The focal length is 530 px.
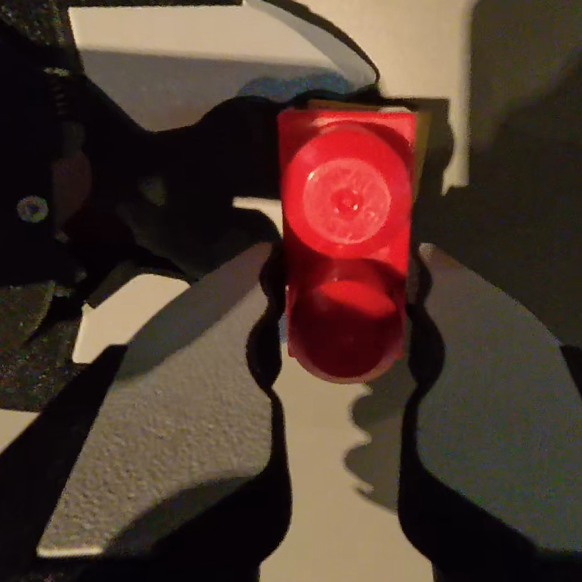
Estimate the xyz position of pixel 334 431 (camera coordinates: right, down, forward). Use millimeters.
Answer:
(21, 61, 227)

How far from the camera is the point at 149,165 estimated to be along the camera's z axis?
0.202 m

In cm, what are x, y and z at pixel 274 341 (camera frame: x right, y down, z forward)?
(-0.2, 1.0, 10.8)

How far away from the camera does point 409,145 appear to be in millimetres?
115

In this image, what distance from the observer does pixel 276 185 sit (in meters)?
0.196

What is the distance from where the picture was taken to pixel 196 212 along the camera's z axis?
0.205m

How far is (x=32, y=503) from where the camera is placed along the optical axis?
2.81 inches

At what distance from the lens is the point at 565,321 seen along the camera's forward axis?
192mm

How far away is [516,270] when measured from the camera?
189mm

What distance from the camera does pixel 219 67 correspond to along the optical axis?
133 millimetres

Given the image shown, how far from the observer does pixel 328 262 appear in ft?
0.412
